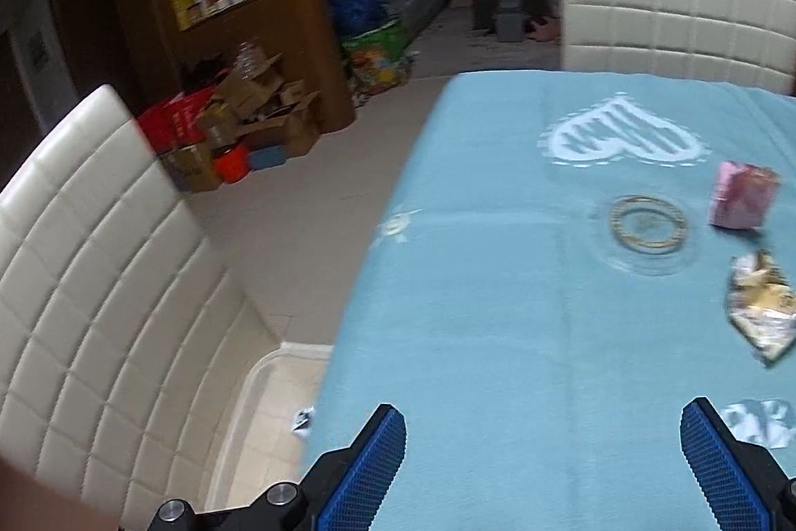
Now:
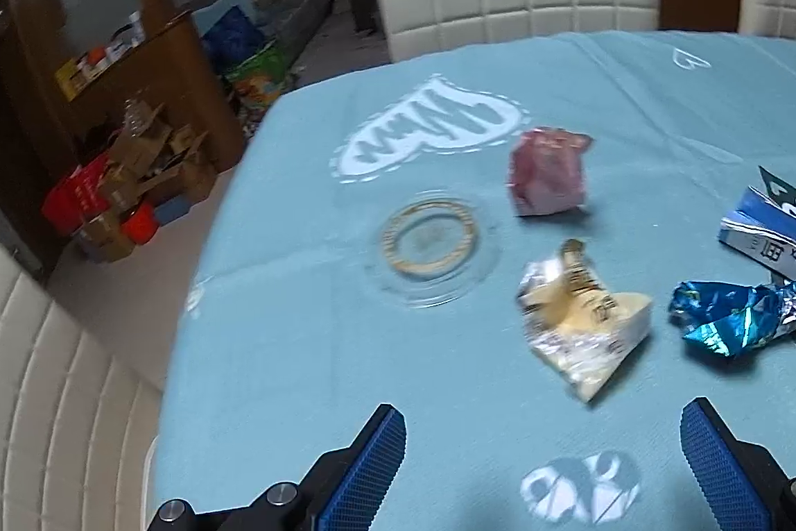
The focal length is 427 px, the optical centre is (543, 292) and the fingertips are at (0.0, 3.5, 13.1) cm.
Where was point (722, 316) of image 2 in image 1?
out of view
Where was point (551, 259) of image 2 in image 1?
[750, 258]
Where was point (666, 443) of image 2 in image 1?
out of view
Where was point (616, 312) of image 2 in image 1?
out of view
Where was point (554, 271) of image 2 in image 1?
[752, 266]
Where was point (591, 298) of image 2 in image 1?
[779, 290]
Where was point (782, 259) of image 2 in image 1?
out of view
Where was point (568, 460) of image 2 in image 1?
[753, 401]
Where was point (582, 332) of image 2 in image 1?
[770, 312]
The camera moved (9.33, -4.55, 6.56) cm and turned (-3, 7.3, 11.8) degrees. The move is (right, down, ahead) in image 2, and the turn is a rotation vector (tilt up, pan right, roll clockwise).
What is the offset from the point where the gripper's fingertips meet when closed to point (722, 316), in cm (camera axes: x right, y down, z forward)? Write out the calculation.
Same point in image 1: out of view, so can't triangulate
Depth ≈ 19.5 cm
Right of the camera ≈ 8.8 cm
Down from the camera ≈ 1.2 cm
Offset = (right, down, depth) − fingertips = (8.8, 1.2, 19.5) − (0.0, 3.5, 13.1) = (8.8, -2.3, 6.4) cm
Between the fingers? no
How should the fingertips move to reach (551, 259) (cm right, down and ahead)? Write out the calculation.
Same point in image 1: (750, 258)
Lens distortion: too large to triangulate
Depth ≈ 20.7 cm
Right of the camera = (x − centre x) × depth ÷ focal length = (551 − 543) × 20.7 ÷ 427 = 0.4 cm
Down from the camera = (y − centre y) × depth ÷ focal length = (259 − 292) × 20.7 ÷ 427 = -1.6 cm
Offset = (right, down, depth) − fingertips = (0.4, -1.6, 20.7) − (0.0, 3.5, 13.1) = (0.4, -5.1, 7.6) cm
Between the fingers? no
